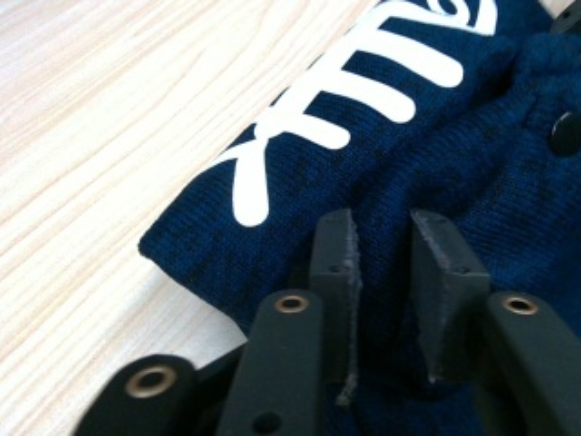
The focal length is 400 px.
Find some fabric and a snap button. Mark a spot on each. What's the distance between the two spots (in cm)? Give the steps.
Fabric: pixel (409, 126), depth ~ 10.8 cm
Snap button: pixel (569, 128), depth ~ 11.4 cm
Offset in the image plane ~ 4.8 cm
Depth offset = 11.4 - 10.8 = 0.6 cm
Distance = sqrt(offset in the image plane**2 + depth offset**2) = sqrt(4.8**2 + 0.6**2) = 4.8 cm
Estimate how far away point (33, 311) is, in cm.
15.1
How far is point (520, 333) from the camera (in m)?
0.061
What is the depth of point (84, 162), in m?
0.187
